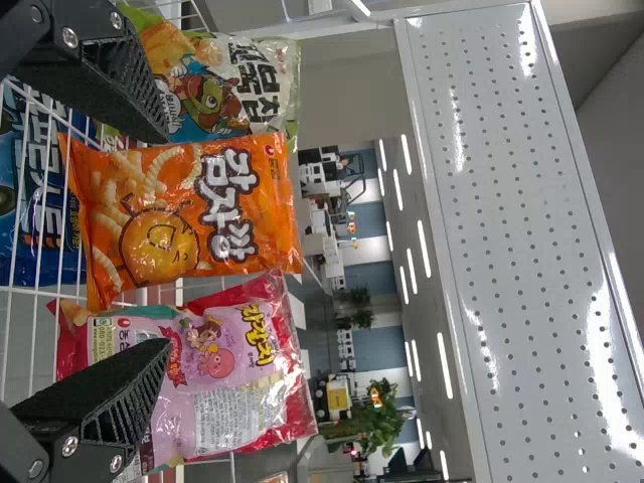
- Camera-to-spot at pixel 256,412 range in centimeters?
- The camera is 36.3 cm from the spot at pixel 256,412.
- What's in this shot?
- A gripper's two black fingers are in front of Korean snack bags on a white wire rack, with a perforated panel and an office-like room with plants behind, all seen sideways.
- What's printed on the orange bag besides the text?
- It has a cartoon face on a round orange-yellow character and pictures of ridged fry-shaped snacks.
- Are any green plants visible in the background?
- Yes, there are leafy green plants in the room behind the rack.
- Tell which is farther away: the spot at pixel 150,314 or the perforated white panel near 503,201.
- The perforated white panel near 503,201 is farther.
